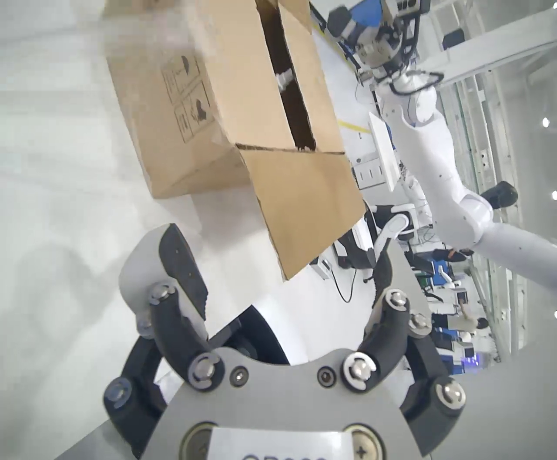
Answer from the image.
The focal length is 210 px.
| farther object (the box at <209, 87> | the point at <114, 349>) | point at <114, 349> |
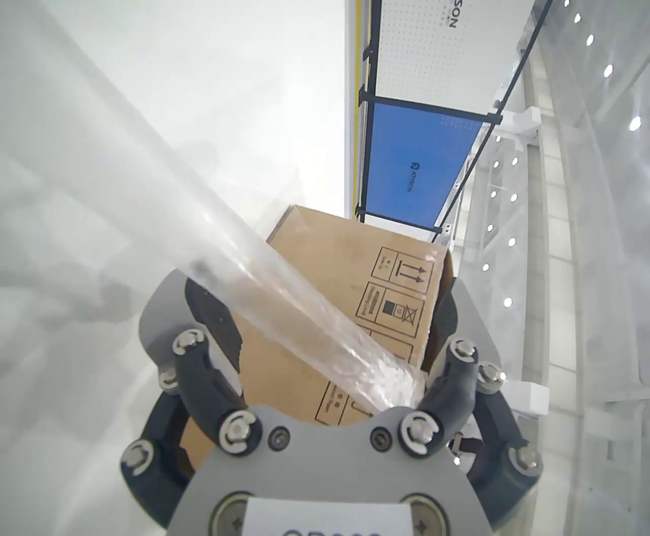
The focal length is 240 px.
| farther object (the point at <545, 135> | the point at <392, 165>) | point at <545, 135> |
